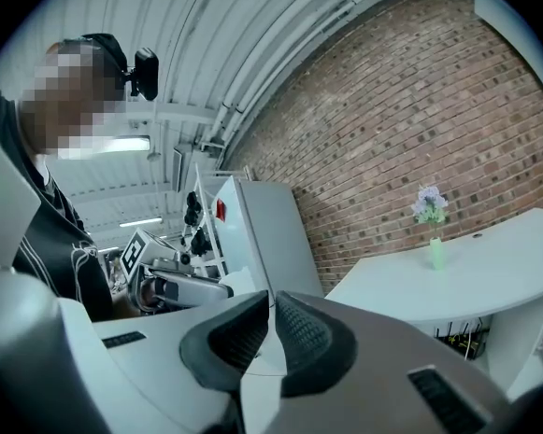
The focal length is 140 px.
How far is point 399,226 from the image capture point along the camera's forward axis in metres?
0.722

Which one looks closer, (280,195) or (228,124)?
(280,195)

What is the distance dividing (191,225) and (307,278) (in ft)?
5.589

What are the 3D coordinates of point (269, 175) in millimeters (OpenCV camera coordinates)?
(-21, -485, 1586)

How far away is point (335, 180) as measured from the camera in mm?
1031

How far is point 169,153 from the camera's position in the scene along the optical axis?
2.080 meters

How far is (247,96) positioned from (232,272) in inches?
71.21

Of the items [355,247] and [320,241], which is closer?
[355,247]

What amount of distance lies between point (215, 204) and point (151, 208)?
3.847 m

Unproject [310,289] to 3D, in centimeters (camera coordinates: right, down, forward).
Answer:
(32.8, 60.6, 107.1)

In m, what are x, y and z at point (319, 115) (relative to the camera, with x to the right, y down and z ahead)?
(0.408, -0.872, 1.025)

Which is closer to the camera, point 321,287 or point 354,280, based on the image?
point 354,280

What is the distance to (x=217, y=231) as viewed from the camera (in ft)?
4.076

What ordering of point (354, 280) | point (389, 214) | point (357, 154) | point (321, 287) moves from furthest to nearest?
1. point (321, 287)
2. point (357, 154)
3. point (389, 214)
4. point (354, 280)

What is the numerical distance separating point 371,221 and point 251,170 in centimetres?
150.6

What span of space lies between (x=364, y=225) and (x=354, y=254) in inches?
9.39

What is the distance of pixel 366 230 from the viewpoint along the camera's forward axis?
0.891 m

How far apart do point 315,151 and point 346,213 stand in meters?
0.576

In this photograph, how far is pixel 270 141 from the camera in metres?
1.500

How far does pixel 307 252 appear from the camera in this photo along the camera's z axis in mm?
1172

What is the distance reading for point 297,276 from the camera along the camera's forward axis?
1.023 metres

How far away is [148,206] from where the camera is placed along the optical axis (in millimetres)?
3307

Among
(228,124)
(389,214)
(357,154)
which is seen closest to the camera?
(389,214)
